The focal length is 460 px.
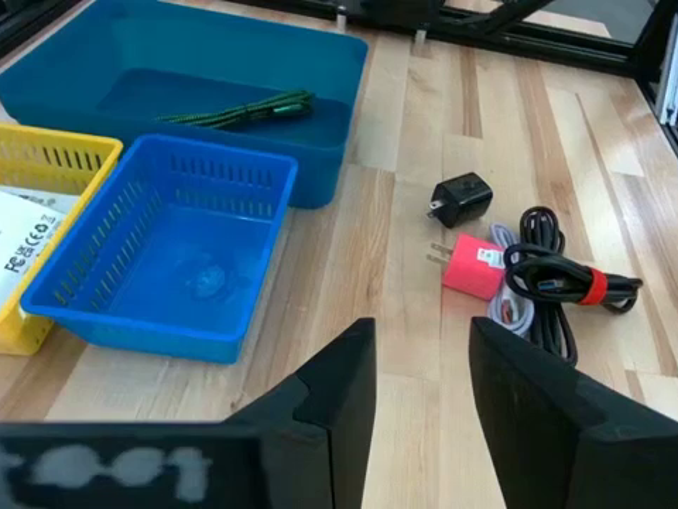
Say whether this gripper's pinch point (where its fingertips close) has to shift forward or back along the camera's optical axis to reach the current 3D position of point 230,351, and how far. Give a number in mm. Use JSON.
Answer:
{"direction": "forward", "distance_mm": 155}

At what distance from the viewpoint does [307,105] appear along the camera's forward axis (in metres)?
0.46

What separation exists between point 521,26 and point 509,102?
0.18 metres

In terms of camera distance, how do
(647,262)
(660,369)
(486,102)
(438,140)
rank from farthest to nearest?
(486,102) > (438,140) > (647,262) > (660,369)

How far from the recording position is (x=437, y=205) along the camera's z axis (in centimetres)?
37.5

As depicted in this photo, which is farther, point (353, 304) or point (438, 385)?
point (353, 304)

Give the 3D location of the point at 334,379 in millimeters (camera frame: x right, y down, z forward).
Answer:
(-1, 20, 73)

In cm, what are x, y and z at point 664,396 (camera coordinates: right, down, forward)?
(22.4, 9.8, 29.1)

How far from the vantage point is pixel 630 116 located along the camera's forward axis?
540mm

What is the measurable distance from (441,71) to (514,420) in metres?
0.56

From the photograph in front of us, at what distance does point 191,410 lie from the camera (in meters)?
0.27

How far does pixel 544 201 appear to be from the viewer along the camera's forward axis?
41.5cm

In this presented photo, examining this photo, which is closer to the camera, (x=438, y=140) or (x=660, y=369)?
(x=660, y=369)

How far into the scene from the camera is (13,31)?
1.643 feet

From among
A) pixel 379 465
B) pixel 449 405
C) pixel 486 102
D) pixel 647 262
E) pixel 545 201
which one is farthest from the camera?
pixel 486 102

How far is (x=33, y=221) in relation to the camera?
0.972 ft

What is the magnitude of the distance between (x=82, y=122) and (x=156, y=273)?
0.401ft

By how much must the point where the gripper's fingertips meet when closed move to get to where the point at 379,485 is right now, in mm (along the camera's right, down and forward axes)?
(1, 106, 139)

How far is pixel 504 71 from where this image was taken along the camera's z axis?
1.905ft

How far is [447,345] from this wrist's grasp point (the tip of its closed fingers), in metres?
0.21

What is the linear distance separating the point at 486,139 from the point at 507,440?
443 mm

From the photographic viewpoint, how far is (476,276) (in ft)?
1.05

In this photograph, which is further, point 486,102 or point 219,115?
point 486,102

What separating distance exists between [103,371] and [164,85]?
0.32 meters

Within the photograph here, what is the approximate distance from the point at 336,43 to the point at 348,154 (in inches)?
4.45

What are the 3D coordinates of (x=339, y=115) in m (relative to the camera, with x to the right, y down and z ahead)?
(0.002, -0.143, 0.476)

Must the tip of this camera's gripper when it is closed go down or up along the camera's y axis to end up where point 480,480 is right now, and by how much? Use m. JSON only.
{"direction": "down", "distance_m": 0.108}
